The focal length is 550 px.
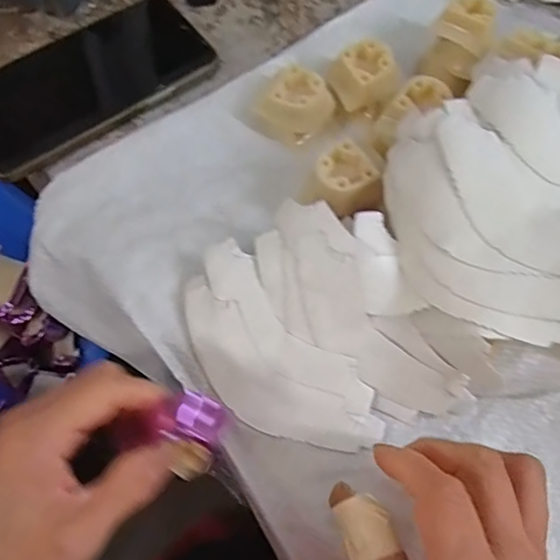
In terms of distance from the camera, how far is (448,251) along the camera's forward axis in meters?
0.259

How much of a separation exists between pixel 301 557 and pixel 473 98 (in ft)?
0.812

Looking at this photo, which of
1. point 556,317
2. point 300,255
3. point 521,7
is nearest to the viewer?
point 556,317

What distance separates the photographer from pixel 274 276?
0.944 ft

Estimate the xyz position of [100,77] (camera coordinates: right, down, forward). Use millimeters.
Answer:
(-131, -148, 405)

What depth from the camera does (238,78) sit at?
37.6cm

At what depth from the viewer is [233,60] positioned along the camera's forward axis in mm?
387

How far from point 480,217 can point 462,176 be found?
22 mm

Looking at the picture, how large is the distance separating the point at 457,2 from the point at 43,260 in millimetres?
308

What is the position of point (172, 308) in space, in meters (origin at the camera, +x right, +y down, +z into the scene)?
(-0.060, 0.016, 0.310)

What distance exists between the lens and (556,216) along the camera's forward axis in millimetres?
249

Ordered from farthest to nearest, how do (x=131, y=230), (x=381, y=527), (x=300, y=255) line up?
1. (x=131, y=230)
2. (x=300, y=255)
3. (x=381, y=527)

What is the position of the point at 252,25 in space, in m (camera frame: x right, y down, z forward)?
(-0.020, -0.185, 0.402)

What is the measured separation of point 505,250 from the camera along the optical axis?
25.1 cm

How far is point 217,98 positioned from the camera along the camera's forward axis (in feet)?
1.220

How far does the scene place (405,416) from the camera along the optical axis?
293 mm

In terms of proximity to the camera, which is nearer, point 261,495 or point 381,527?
point 381,527

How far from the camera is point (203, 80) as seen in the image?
1.242ft

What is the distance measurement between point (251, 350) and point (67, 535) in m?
0.118

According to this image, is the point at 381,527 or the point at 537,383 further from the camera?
the point at 537,383

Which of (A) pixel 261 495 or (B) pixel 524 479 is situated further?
(A) pixel 261 495

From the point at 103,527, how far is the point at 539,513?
0.584 feet

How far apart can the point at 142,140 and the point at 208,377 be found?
6.36 inches
